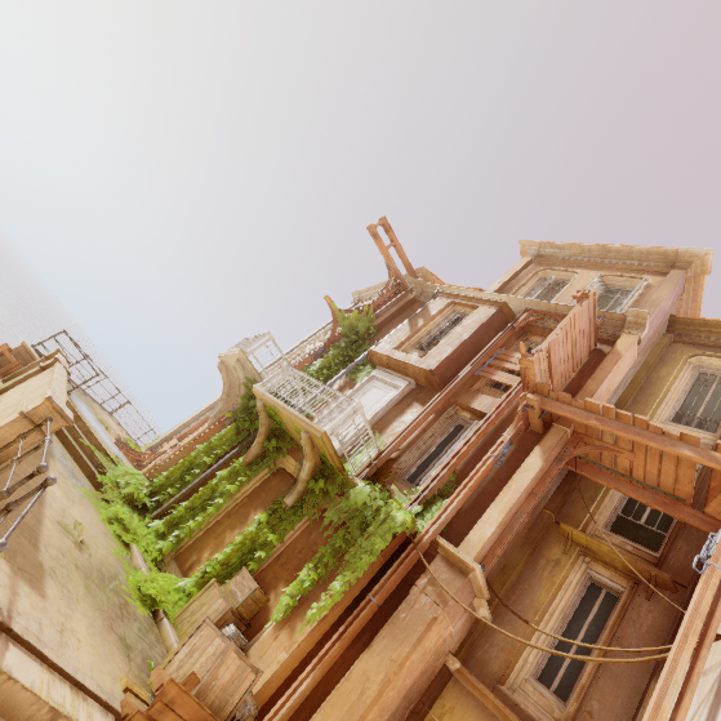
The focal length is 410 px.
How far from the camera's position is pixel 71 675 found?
4.52 m

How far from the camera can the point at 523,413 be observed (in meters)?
9.73

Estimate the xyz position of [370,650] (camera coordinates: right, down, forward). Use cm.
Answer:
(19, 485, 712)

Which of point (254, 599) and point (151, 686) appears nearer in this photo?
point (151, 686)

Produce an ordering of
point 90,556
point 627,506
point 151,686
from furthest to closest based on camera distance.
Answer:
point 627,506, point 90,556, point 151,686

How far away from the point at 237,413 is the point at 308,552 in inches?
225

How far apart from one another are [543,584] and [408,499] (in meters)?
3.28

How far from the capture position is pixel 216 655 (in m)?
5.86

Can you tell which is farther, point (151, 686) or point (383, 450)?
point (383, 450)

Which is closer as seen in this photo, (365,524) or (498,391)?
(365,524)

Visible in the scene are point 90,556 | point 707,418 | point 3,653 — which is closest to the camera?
point 3,653

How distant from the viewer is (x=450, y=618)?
24.7 ft

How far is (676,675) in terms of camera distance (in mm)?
5033

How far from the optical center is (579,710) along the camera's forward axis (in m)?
7.18

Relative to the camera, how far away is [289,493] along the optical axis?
33.0ft

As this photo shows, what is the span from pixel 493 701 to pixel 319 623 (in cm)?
328

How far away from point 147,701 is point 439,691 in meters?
5.23

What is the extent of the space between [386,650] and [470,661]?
2.40 metres

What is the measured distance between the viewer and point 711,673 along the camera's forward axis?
5.50 m

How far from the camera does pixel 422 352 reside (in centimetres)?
1359

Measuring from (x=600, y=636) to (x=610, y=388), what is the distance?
556 cm

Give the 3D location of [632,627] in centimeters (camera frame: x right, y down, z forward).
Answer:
(504, 493, 772)

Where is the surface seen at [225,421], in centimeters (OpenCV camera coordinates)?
(-441, 197, 1371)
